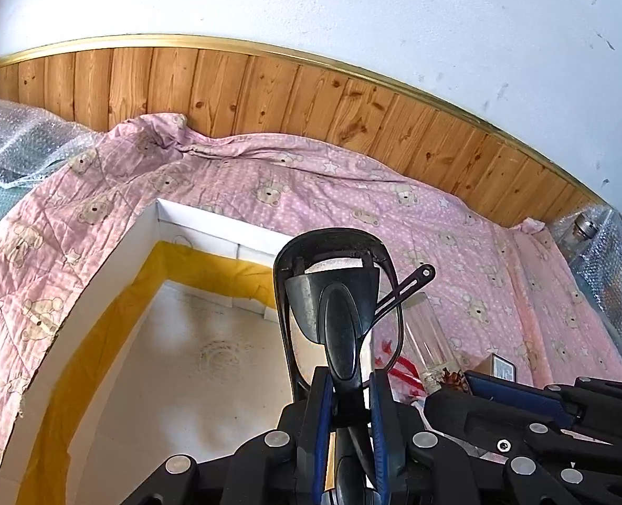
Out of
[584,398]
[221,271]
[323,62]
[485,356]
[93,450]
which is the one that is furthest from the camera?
[323,62]

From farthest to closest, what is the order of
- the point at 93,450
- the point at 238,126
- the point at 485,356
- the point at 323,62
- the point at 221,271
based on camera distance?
the point at 238,126 → the point at 323,62 → the point at 485,356 → the point at 221,271 → the point at 93,450

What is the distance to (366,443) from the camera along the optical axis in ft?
0.32

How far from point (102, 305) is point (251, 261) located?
148 millimetres

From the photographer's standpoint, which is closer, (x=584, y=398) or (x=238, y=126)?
(x=584, y=398)

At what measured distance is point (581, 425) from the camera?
0.09m

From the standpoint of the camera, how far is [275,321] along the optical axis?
1.180 ft

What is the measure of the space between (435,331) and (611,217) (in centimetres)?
82.8

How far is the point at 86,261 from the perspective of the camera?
34.8cm

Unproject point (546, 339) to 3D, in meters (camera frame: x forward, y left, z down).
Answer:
(0.474, -0.443, 0.153)

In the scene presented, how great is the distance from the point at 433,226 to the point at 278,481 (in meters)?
0.63

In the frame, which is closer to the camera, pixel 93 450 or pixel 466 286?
pixel 93 450

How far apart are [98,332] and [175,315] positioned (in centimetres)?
11.5

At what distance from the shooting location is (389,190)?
2.077 feet

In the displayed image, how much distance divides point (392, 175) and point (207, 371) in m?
0.52

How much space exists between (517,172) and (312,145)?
19.47 inches

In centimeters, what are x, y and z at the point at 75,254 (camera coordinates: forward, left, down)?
(34.6, 31.5, -0.9)

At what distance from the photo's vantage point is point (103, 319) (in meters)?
0.22

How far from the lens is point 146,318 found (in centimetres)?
31.5

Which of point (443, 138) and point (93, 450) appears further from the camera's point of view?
point (443, 138)

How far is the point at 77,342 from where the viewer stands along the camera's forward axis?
18.8 centimetres

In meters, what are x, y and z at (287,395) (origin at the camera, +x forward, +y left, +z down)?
(0.300, 0.026, 0.142)

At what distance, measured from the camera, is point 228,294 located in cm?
34.6
